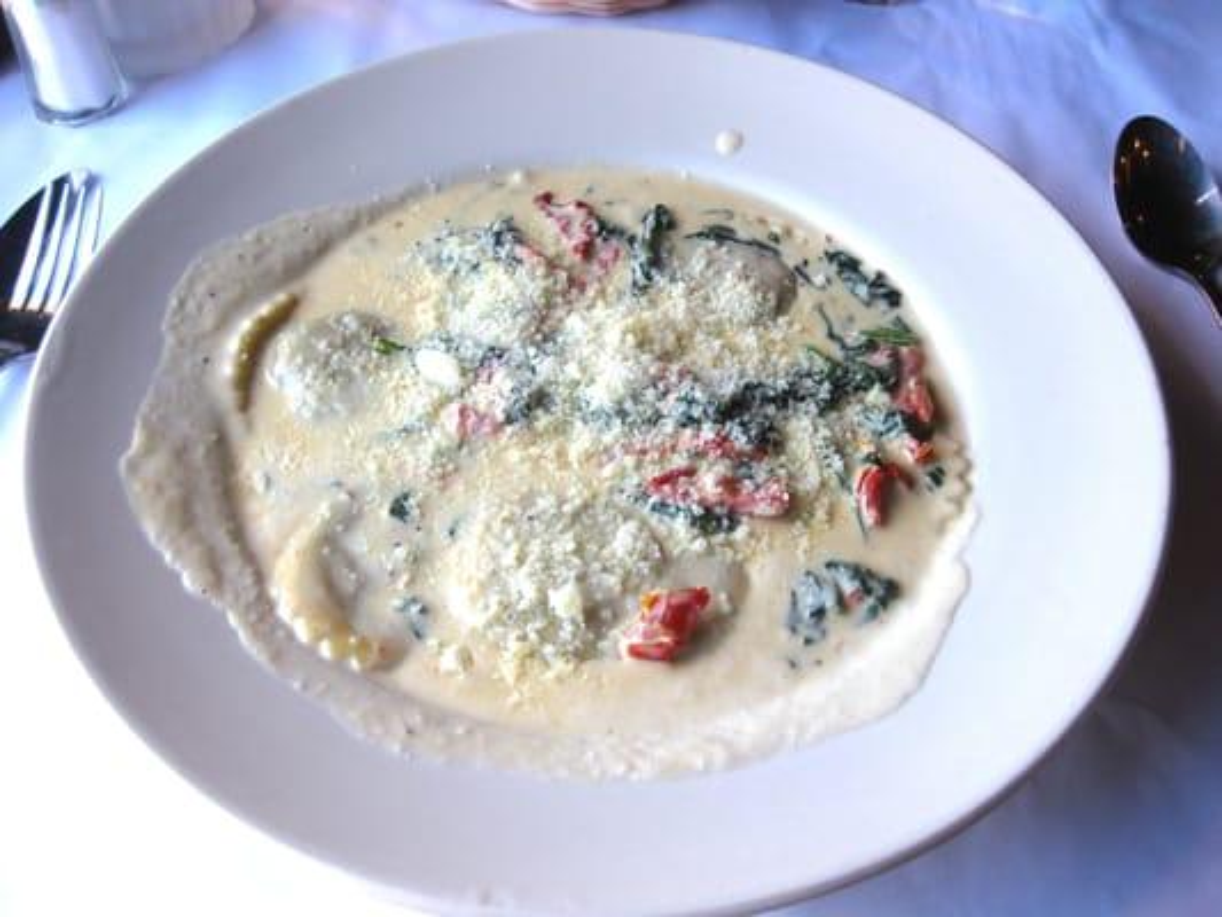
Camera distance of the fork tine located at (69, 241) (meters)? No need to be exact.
The camera is 0.62 meters from the fork tine located at (69, 241).
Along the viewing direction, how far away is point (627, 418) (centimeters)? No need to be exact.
Roughly 57 centimeters.
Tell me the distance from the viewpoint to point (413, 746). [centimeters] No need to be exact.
Looks like 49 centimeters.
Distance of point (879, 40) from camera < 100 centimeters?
Yes.
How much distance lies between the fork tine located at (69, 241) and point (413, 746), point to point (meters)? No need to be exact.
0.22 meters or so.
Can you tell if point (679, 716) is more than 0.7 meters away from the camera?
No.
